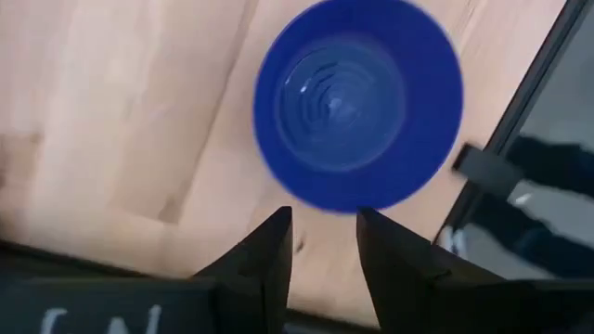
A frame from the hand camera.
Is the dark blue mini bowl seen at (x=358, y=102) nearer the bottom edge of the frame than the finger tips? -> No.
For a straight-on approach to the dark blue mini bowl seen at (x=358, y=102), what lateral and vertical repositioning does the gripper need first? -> Translate 3.0 centimeters right and 2.9 centimeters up.
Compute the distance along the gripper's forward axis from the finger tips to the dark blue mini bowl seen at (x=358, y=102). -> The dark blue mini bowl seen at (x=358, y=102) is 11.4 centimeters ahead.
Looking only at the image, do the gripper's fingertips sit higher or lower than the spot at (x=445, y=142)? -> In the image, the gripper's fingertips appear lower than the spot at (x=445, y=142).
